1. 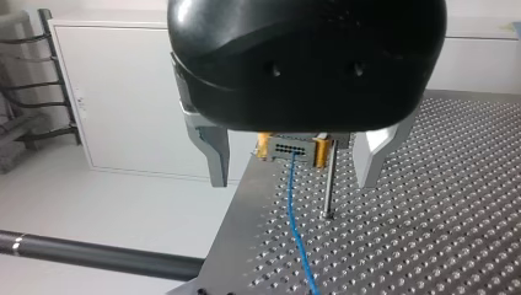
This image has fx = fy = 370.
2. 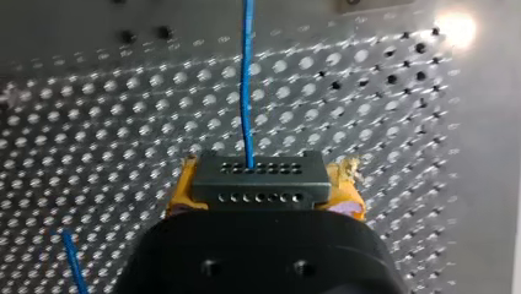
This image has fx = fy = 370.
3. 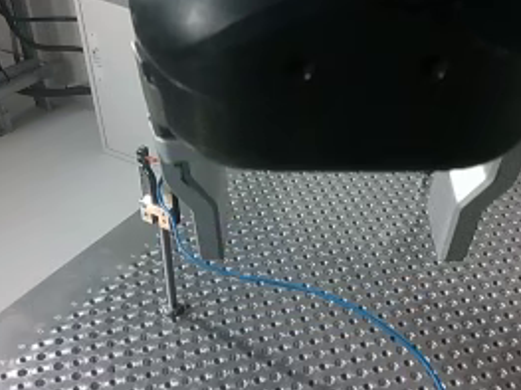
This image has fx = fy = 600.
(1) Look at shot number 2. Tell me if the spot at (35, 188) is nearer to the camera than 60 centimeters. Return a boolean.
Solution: true
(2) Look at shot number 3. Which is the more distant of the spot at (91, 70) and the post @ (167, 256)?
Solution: the spot at (91, 70)
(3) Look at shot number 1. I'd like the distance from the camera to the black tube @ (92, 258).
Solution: 47.3 centimeters
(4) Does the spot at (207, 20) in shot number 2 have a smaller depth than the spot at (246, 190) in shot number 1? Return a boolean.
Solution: true
